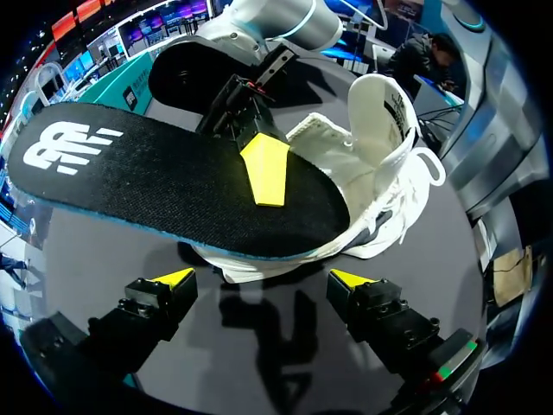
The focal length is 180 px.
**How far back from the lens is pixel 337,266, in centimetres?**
18.5 centimetres

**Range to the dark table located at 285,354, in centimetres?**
14.4 centimetres

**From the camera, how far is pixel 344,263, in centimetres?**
18.6 centimetres

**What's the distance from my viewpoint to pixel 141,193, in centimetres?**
6.1 centimetres

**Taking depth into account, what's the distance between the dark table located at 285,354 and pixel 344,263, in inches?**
4.7 inches

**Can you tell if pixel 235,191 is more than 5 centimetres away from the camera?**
yes

